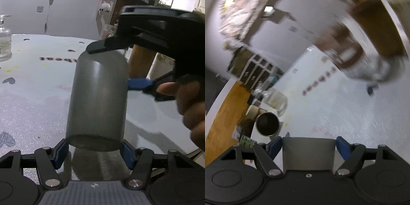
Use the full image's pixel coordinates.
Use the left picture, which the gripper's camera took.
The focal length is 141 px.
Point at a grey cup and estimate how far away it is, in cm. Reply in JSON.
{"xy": [97, 101], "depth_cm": 12.4}
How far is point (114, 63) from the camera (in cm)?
13.9
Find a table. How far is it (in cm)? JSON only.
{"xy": [9, 107], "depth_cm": 19.1}
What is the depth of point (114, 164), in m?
0.164
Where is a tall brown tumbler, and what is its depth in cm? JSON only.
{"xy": [139, 63], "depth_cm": 36.4}
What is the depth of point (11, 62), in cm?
30.8
